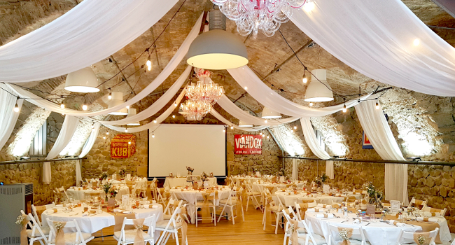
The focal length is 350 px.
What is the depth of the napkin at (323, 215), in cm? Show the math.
Edge pixels: (315, 215), (334, 215)
Real size ≈ 27.3 cm
Size in pixels = 334 − 315 = 19 px
Distance = focal length × real size ÷ size in pixels = 350 × 27.3 ÷ 19 = 502.9 cm
